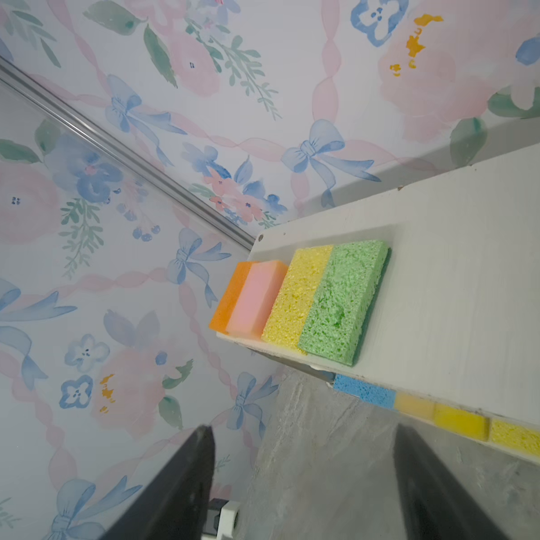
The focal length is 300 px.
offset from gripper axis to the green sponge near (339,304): right by 37 mm and down by 74 mm
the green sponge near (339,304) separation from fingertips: 206 mm
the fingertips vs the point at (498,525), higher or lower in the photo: higher
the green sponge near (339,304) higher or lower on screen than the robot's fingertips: higher
